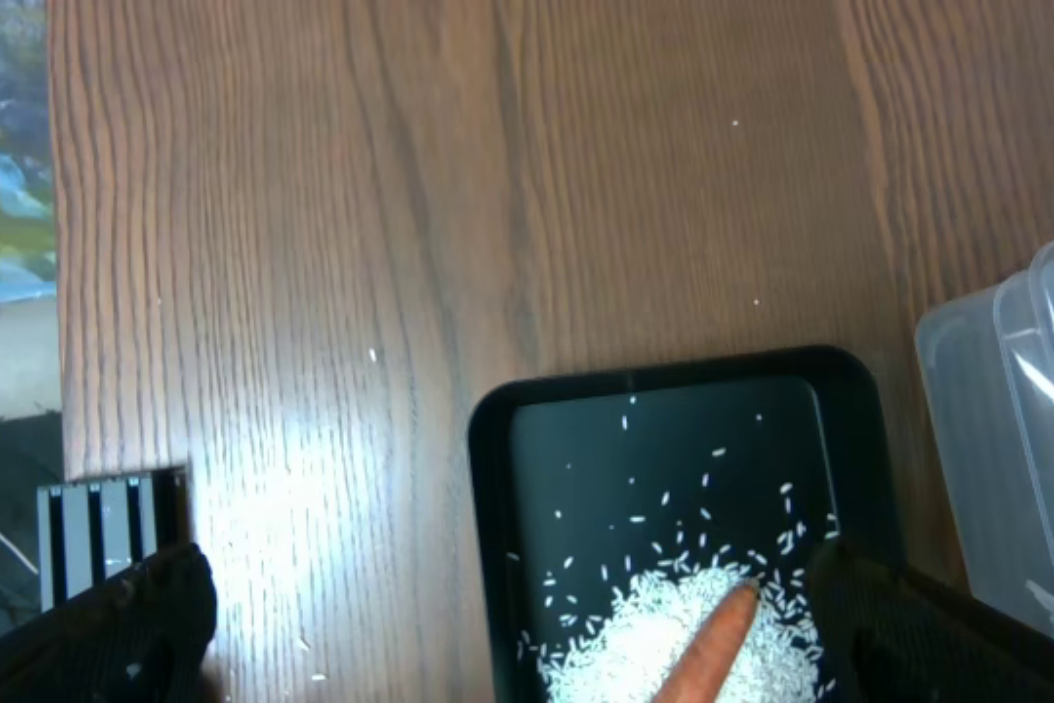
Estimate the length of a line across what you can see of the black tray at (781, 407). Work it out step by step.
True size: about 19.0 cm
Edges: (480, 546), (893, 498)
Size in the image = sqrt((893 - 480)^2 + (546 - 498)^2) = 416 px
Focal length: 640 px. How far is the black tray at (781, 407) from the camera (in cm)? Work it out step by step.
Depth = focal length * true size / size in the image = 640 * 19.0 / 416 = 29.2 cm
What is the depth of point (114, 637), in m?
0.074
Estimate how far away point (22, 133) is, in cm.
66.2
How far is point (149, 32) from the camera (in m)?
0.360
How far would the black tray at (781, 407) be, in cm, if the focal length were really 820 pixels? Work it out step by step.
Depth = focal length * true size / size in the image = 820 * 19.0 / 416 = 37.5 cm
